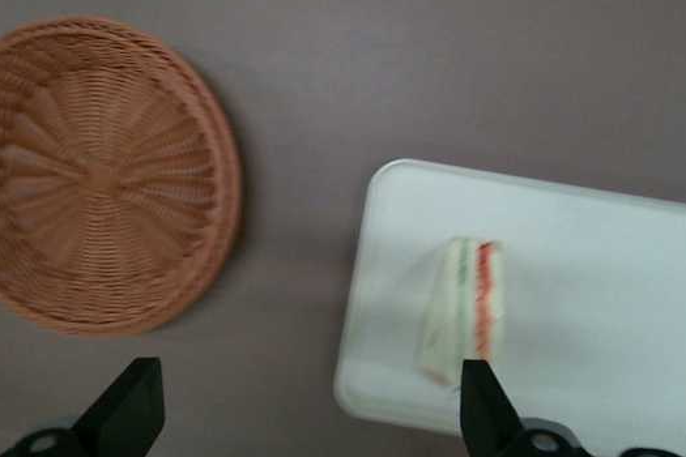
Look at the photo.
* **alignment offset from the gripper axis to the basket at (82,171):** 0.255m to the left and 0.027m up.
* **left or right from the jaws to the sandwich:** Right.
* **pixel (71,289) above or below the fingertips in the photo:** Above.
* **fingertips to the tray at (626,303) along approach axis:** 0.320m.
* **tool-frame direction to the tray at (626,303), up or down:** Down.
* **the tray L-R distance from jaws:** 0.283m to the right.
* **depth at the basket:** 0.501m.
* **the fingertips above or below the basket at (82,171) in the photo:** Below.
